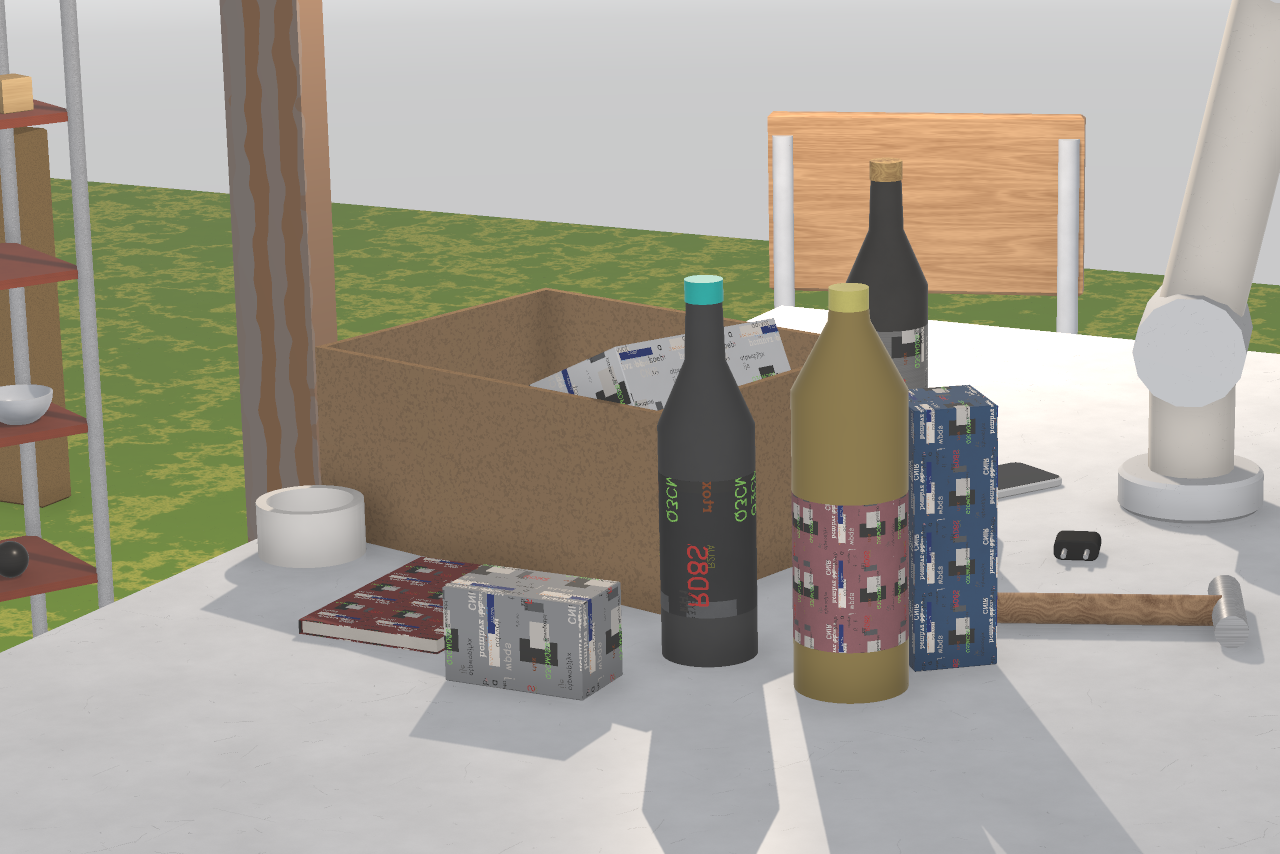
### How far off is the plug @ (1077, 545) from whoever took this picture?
Approx. 2.9m

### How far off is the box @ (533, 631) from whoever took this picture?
Approx. 2.6m

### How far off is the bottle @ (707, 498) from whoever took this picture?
Approx. 2.6m

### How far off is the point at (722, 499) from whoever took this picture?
Approx. 2.6m

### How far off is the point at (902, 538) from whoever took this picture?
Approx. 2.5m

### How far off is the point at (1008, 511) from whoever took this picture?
Approx. 3.0m

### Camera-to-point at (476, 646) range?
Approx. 2.6m

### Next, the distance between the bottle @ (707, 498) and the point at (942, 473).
Approx. 0.2m

